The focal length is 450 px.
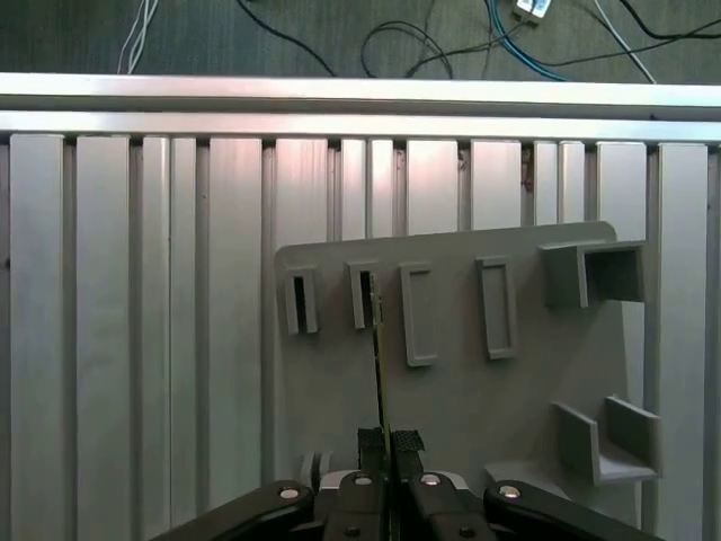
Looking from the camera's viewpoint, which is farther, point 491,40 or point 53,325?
point 491,40

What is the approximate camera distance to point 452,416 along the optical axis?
0.27 m

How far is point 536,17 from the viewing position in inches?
43.36

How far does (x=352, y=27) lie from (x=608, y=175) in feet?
3.33

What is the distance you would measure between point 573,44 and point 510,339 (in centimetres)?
116.3

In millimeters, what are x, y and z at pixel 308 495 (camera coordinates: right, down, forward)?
(-12, 50, 103)

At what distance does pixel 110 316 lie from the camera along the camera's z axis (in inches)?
10.50

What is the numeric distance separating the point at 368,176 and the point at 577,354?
166 mm

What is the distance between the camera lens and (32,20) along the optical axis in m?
1.09

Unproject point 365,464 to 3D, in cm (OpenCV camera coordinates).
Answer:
(0.2, 5.5, 12.9)

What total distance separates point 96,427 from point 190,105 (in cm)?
20.4

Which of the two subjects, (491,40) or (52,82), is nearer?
(52,82)

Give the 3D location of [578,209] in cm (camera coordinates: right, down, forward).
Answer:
(13.6, -4.2, 27.5)

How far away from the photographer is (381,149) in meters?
0.27

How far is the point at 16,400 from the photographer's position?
0.870ft

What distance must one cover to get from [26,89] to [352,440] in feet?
0.93

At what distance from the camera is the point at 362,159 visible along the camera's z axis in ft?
0.89

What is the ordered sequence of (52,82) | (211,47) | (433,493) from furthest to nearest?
(211,47), (52,82), (433,493)

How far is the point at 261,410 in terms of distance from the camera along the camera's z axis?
0.885 feet

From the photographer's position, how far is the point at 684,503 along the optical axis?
27.7 cm

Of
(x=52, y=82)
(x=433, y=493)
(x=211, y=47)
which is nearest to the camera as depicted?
(x=433, y=493)

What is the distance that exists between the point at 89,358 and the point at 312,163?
0.18m
